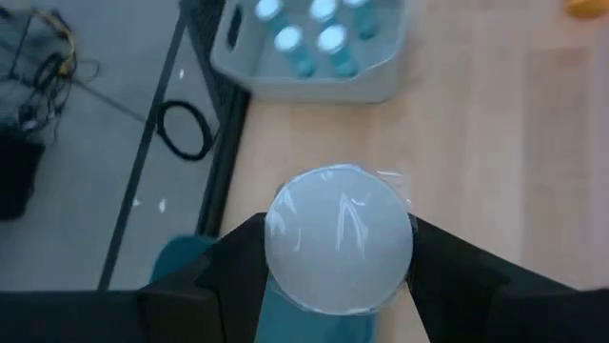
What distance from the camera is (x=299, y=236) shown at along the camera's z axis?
91 millimetres

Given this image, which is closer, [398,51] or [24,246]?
[398,51]

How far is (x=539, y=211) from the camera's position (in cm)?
26.0

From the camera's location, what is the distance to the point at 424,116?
314mm

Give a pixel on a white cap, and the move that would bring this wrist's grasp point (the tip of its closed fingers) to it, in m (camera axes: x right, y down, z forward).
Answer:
(339, 250), offset (-0.001, 0.003, -0.020)

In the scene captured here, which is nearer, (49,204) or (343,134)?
(343,134)

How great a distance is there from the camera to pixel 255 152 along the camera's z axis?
14.50 inches

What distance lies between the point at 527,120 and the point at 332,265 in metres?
0.285

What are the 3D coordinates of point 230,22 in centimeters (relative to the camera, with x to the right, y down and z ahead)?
(-8.6, -17.1, 34.4)

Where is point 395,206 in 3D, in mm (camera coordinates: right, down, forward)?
(25, 9, 89)

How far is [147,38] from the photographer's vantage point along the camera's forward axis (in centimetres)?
173.7

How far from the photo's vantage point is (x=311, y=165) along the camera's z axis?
1.118 feet

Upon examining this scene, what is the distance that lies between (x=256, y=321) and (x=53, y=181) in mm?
2153

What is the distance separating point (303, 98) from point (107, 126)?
1.734 m

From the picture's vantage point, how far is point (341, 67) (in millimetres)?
331

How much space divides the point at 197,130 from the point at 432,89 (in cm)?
126.9

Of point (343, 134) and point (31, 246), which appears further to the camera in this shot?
point (31, 246)

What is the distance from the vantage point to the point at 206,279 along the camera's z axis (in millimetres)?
62
